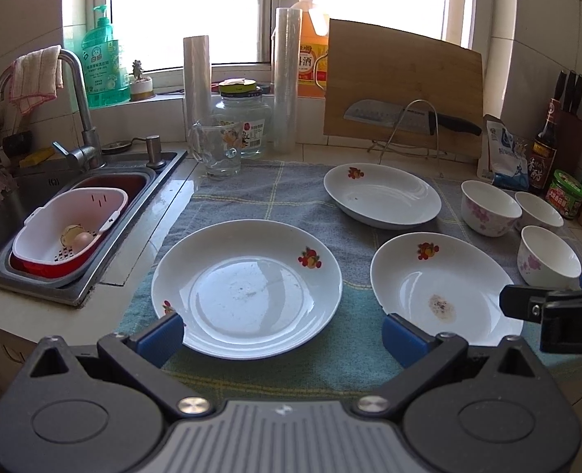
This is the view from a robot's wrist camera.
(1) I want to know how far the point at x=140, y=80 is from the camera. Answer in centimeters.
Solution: 60.5cm
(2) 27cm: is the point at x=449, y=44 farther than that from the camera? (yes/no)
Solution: yes
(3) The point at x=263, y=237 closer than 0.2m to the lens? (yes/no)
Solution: no
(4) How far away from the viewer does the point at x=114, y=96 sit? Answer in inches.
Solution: 24.2in
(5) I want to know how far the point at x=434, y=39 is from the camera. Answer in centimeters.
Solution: 49.4cm
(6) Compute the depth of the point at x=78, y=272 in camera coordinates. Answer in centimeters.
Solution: 31.5cm
